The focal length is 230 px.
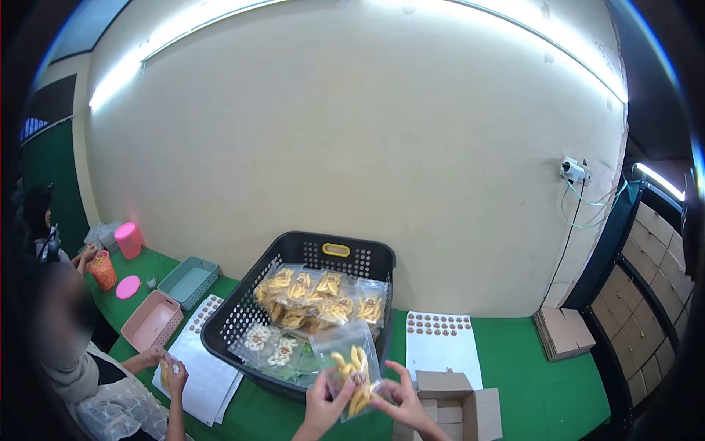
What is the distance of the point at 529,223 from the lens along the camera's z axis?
27.39 inches

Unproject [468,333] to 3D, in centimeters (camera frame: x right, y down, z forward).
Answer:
(50.1, 49.0, 83.3)

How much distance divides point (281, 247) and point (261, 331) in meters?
0.32

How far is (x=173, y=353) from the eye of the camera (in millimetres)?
550

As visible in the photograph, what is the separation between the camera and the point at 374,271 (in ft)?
2.70

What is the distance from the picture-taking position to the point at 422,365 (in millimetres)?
696

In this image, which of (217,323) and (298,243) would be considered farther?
(298,243)

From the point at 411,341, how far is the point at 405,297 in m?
0.20

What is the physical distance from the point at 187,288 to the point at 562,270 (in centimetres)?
179.6

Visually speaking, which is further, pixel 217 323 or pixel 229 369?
pixel 229 369

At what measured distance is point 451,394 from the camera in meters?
0.53

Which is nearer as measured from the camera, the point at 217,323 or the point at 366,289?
the point at 217,323

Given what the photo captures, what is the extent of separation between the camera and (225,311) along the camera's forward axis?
1.637ft

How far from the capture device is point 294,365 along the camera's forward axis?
1.665 feet

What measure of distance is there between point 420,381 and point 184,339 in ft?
3.02

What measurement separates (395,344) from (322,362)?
23.01 inches

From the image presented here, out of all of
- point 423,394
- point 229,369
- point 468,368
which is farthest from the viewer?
point 468,368

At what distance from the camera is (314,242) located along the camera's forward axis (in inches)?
33.10

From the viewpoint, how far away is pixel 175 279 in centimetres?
87.7

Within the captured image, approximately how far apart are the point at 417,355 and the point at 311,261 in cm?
56.0

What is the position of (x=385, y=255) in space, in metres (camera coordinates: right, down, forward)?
(0.098, 0.105, 0.756)

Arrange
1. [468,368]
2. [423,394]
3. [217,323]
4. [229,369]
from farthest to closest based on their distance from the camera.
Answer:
[468,368]
[229,369]
[423,394]
[217,323]

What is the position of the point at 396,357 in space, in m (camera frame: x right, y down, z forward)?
(0.149, 0.502, 0.731)
